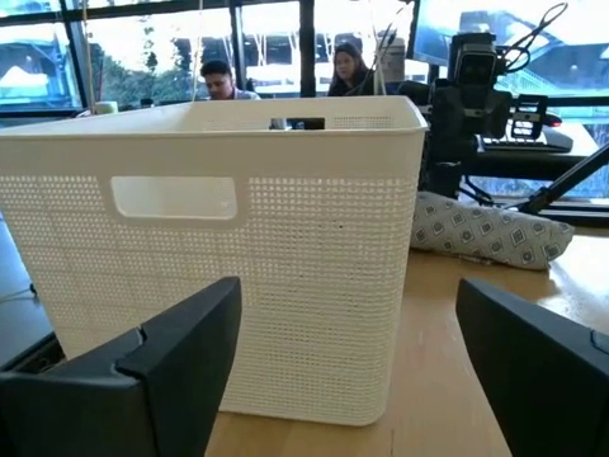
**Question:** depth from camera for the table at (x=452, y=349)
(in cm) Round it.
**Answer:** about 39 cm

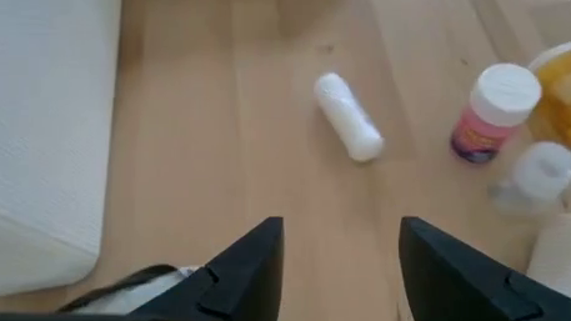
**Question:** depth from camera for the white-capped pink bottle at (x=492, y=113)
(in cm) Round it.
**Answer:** about 26 cm

